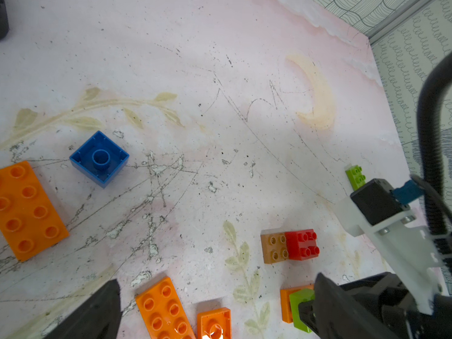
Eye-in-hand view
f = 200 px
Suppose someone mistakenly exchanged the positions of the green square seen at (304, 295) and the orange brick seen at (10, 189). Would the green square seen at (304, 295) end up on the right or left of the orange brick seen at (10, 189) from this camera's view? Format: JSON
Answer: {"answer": "left"}
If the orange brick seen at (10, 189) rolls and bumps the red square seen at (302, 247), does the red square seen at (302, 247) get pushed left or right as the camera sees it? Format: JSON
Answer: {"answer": "right"}
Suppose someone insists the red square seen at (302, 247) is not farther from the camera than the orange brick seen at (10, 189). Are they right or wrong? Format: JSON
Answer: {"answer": "wrong"}
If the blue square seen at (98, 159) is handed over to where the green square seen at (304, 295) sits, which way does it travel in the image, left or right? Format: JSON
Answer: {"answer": "right"}
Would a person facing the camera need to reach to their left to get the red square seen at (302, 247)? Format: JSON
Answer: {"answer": "yes"}
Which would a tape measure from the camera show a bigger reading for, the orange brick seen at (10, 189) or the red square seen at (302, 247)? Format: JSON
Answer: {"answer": "the red square"}
